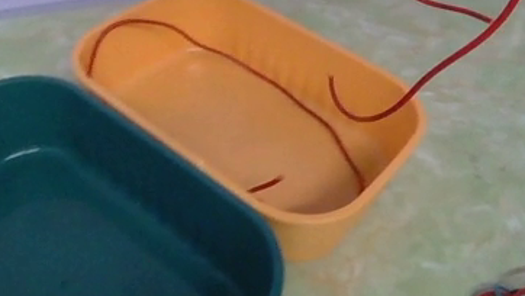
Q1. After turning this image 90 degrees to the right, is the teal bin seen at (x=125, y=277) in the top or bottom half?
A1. top

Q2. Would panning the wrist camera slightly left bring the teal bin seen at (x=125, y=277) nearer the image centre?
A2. yes

